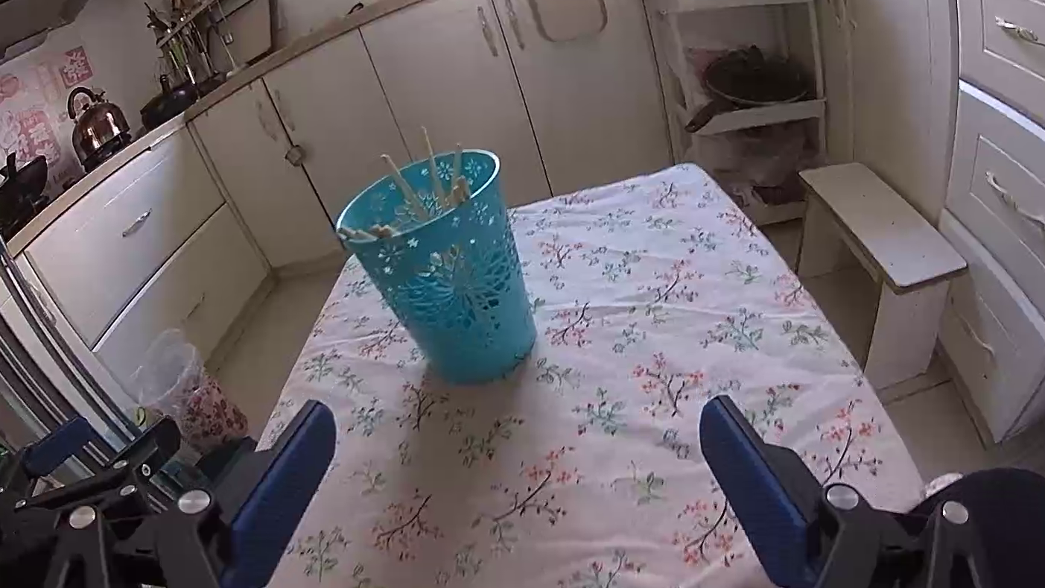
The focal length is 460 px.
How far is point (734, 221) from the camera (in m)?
0.435
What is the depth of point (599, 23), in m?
0.928
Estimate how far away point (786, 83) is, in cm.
87.4
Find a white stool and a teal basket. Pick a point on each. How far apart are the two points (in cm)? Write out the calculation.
White stool: at (884, 245), depth ≈ 54.9 cm
Teal basket: at (456, 286), depth ≈ 30.9 cm
Offset across the image ≈ 61.8 cm
Depth offset = 54.9 − 30.9 = 24.0 cm
Straight-line distance = √(offset across the image² + depth offset²) = √(61.8² + 24.0²) = 66.3 cm
